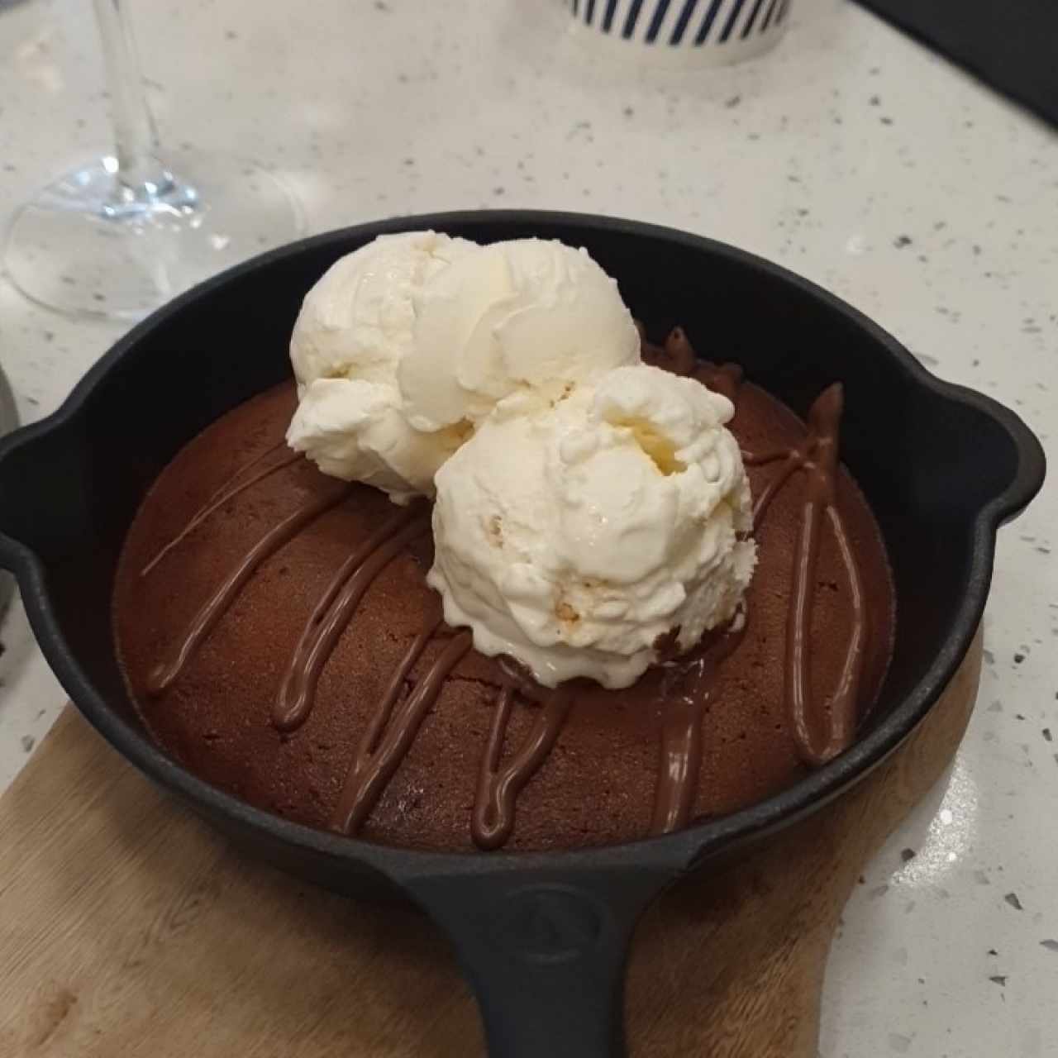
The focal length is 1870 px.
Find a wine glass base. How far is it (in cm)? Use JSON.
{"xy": [144, 234], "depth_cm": 47.9}
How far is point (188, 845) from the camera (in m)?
0.324
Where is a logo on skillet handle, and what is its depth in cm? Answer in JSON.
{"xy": [548, 924], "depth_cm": 27.0}
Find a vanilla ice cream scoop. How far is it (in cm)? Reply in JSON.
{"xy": [593, 527], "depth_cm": 30.4}
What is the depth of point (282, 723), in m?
0.321
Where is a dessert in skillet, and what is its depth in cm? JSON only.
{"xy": [505, 566], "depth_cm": 31.1}
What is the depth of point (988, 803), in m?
0.347
